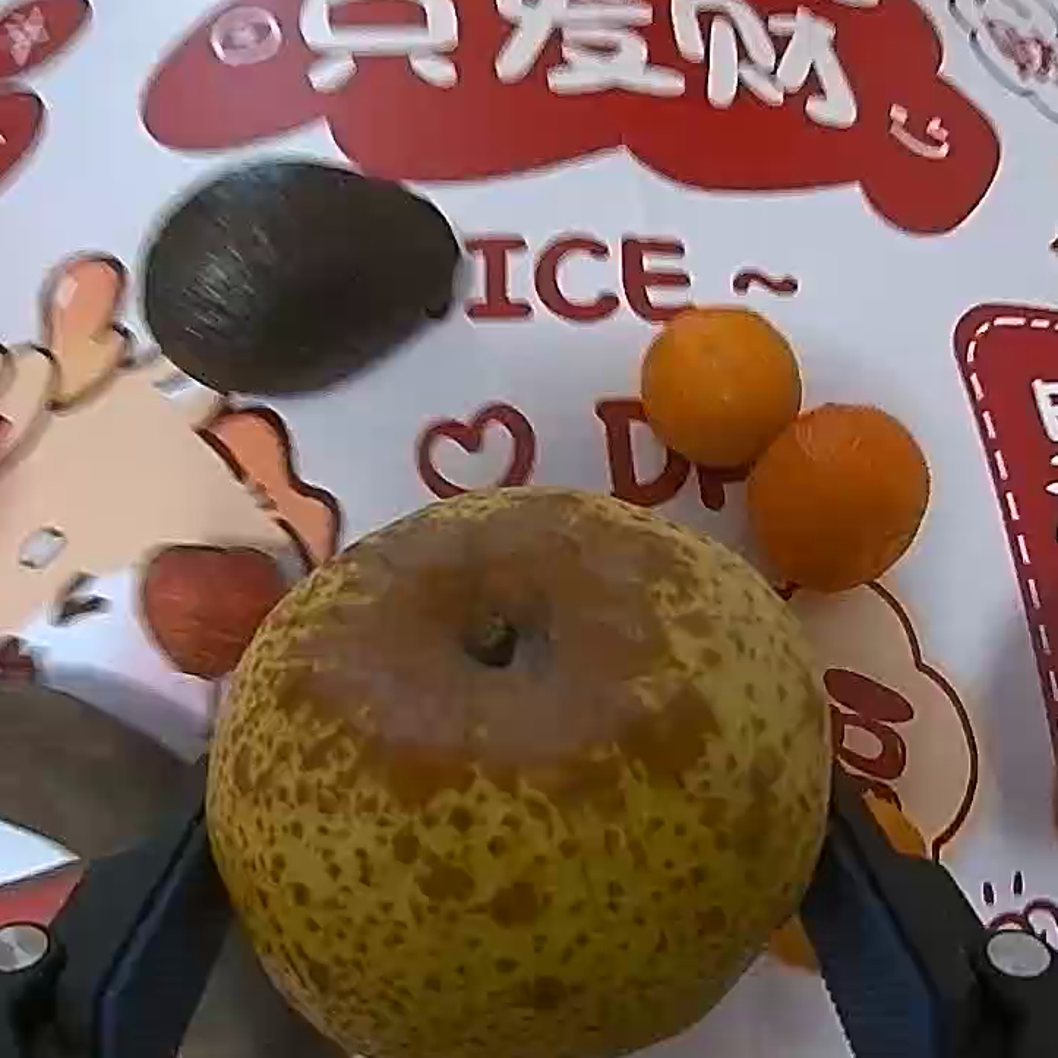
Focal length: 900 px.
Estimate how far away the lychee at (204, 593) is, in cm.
19.2
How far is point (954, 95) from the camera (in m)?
0.302
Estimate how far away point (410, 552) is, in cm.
9.4
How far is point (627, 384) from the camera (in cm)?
23.4
